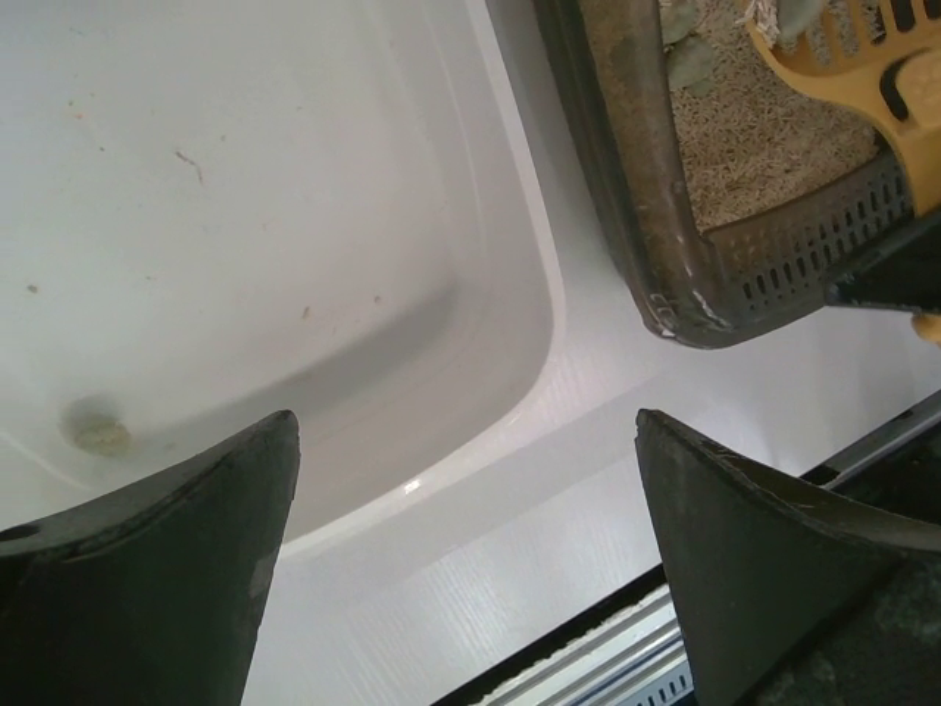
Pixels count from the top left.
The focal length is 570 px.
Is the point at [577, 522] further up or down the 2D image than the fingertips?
down
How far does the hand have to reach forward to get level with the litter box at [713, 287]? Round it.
14 centimeters
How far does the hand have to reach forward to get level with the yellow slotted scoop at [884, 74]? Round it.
16 centimeters
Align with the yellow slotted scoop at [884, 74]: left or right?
right
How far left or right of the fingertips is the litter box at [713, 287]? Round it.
right by 13 centimeters
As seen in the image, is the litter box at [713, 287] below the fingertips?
no
